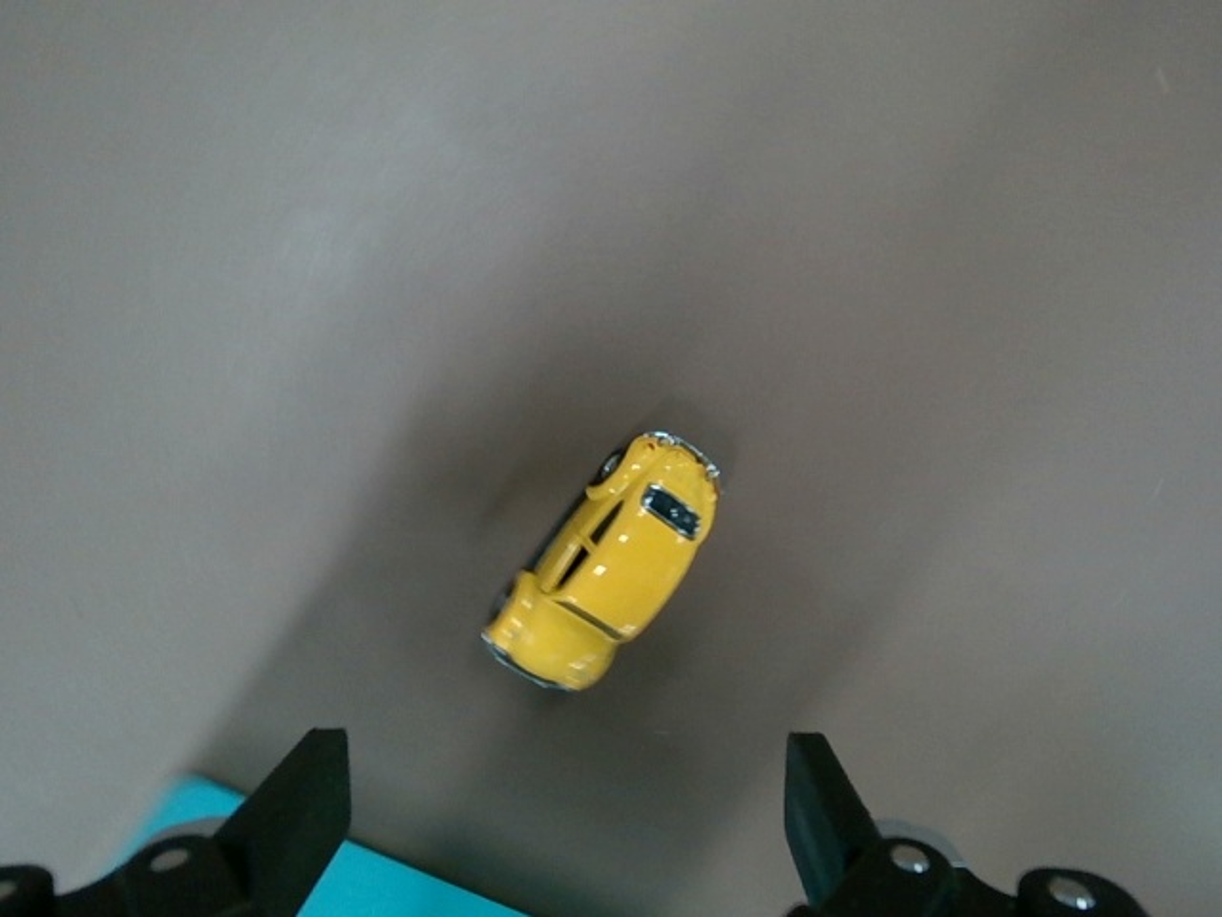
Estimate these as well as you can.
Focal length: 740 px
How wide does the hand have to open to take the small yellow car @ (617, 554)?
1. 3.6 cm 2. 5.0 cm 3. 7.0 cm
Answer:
2. 5.0 cm
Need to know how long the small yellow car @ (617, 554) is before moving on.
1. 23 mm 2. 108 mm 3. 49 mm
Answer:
2. 108 mm
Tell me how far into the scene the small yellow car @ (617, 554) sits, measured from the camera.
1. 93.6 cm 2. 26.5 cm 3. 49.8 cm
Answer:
2. 26.5 cm
